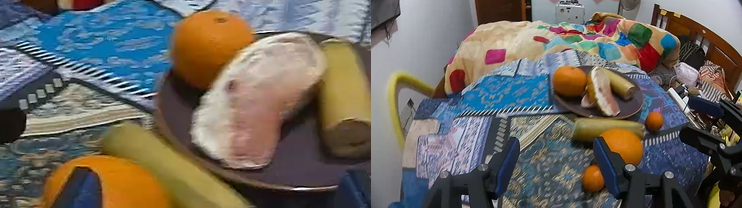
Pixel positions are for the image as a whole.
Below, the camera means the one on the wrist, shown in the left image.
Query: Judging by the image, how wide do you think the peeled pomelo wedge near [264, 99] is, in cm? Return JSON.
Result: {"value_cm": 5.7}
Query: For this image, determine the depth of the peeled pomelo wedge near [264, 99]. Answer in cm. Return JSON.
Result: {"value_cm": 26.7}
